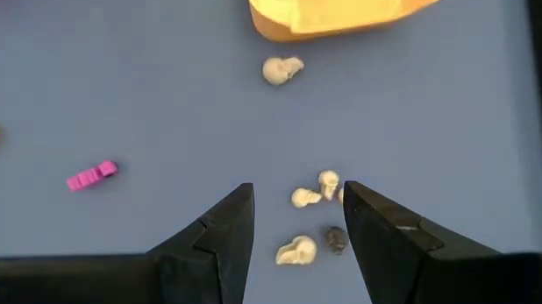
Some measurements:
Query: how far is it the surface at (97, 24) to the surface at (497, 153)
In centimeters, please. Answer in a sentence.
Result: distance from the surface at (97, 24) to the surface at (497, 153) is roughly 37.6 centimeters
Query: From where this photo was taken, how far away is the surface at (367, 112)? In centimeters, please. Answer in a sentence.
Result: The z-distance from the camera to the surface at (367, 112) is 25.5 centimeters.
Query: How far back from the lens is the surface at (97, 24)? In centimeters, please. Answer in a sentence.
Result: The surface at (97, 24) is at a depth of 23.4 centimeters.
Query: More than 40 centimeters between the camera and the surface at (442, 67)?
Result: No.
